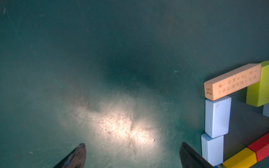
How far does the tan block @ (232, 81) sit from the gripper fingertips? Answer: 15.2 centimetres
